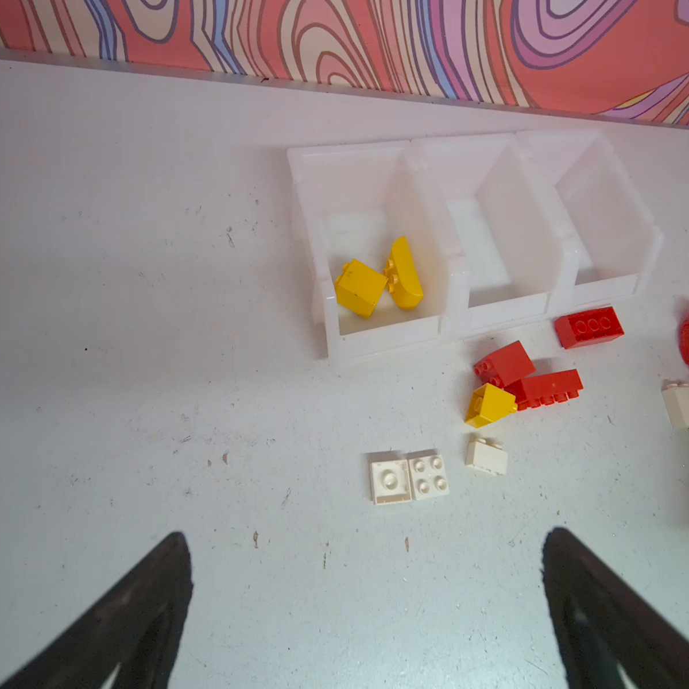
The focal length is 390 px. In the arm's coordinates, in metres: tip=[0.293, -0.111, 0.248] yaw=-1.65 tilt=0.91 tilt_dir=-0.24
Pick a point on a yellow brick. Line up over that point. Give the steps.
Yellow brick: at (491, 403)
Going straight down, the gripper lands at: (296, 537)
Gap right in the picture ≈ 0.164 m
Gap up in the picture ≈ 0.101 m
Picture right, in the arm's axes = (cos(yaw), sin(yaw)) = (cos(-1.65), sin(-1.65)) = (-0.079, -0.997)
Picture up, in the arm's axes = (-sin(yaw), cos(yaw)) = (0.997, -0.079)
Move = gap right · picture right + gap up · picture up = 0.164 · (-0.079, -0.997) + 0.101 · (0.997, -0.079) = (0.088, -0.171) m
Goal = tip + move = (0.293, -0.111) + (0.088, -0.171) = (0.381, -0.282) m
Length of the move = √(0.088² + (-0.171)²) = 0.192 m
Lined up before moving (within 0.02 m)? 0.192 ≥ 0.02, so no
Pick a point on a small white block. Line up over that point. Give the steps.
Small white block: at (487, 457)
Going straight down, the gripper lands at: (296, 537)
Gap right in the picture ≈ 0.164 m
Gap up in the picture ≈ 0.059 m
Picture right, in the arm's axes = (cos(yaw), sin(yaw)) = (cos(-1.65), sin(-1.65)) = (-0.079, -0.997)
Picture up, in the arm's axes = (-sin(yaw), cos(yaw)) = (0.997, -0.079)
Move = gap right · picture right + gap up · picture up = 0.164 · (-0.079, -0.997) + 0.059 · (0.997, -0.079) = (0.046, -0.168) m
Goal = tip + move = (0.293, -0.111) + (0.046, -0.168) = (0.339, -0.279) m
Length of the move = √(0.046² + (-0.168)²) = 0.174 m
Lined up before moving (within 0.02 m)? 0.174 ≥ 0.02, so no
